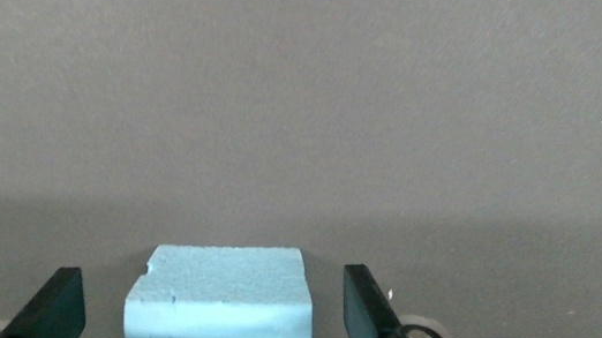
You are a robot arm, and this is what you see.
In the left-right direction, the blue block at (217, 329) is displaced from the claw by 0.2 cm right.
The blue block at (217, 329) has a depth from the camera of 14.1 cm.
